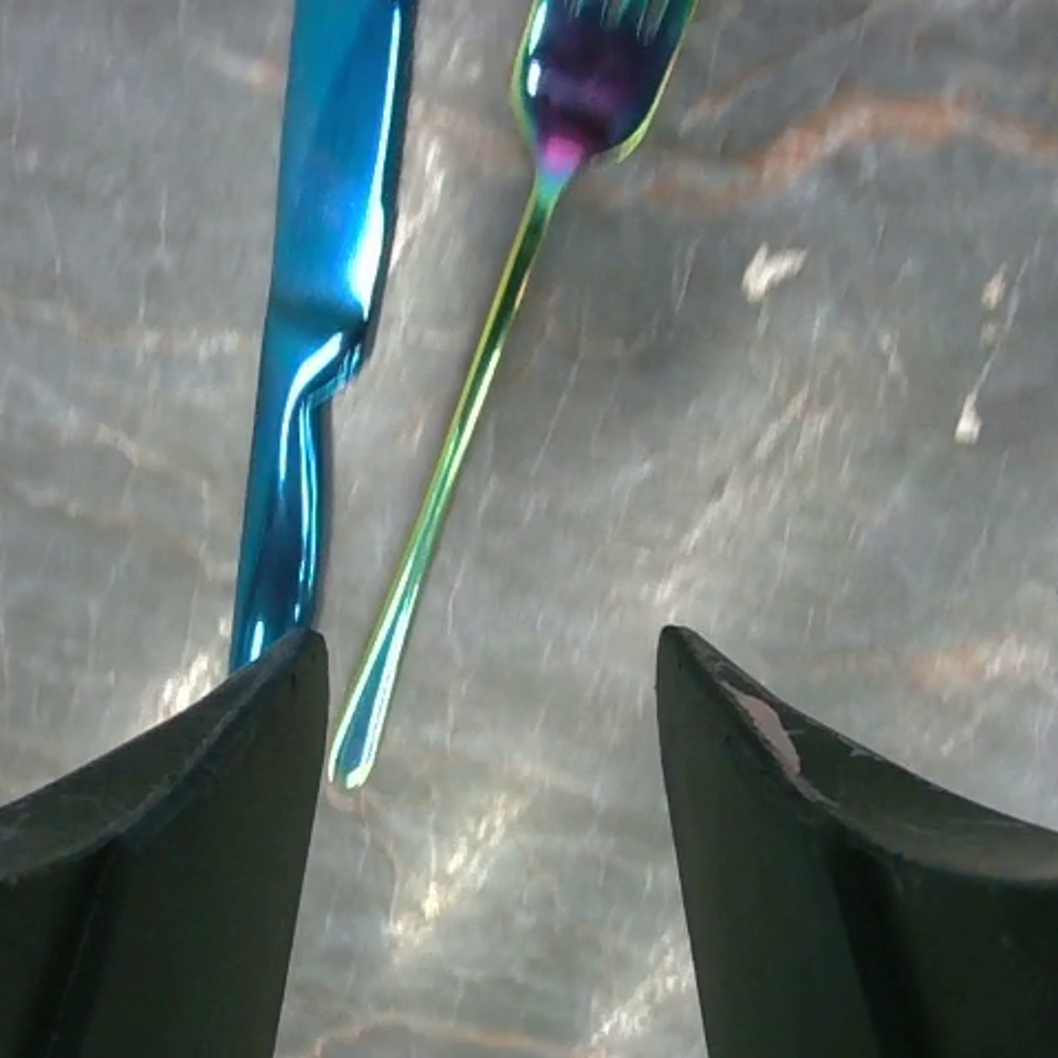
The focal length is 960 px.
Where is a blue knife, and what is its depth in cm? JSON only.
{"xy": [331, 188], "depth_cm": 16.7}
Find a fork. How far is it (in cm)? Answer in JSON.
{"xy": [598, 49], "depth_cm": 15.1}
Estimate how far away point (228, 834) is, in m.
0.095
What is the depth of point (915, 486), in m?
0.183
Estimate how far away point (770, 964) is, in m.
0.088
